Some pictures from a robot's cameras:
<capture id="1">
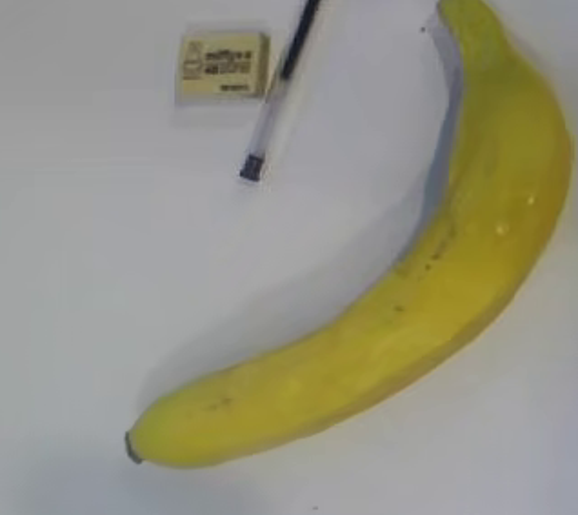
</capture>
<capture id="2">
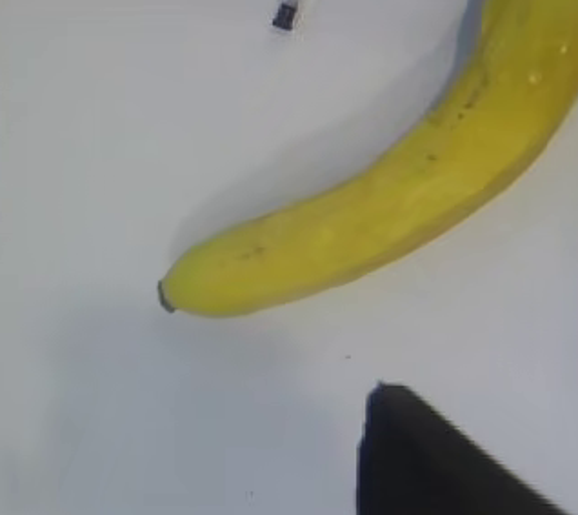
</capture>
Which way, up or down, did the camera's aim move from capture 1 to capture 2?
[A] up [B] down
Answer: [B] down
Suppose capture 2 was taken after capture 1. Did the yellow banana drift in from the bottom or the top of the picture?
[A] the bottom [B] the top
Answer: [A] the bottom
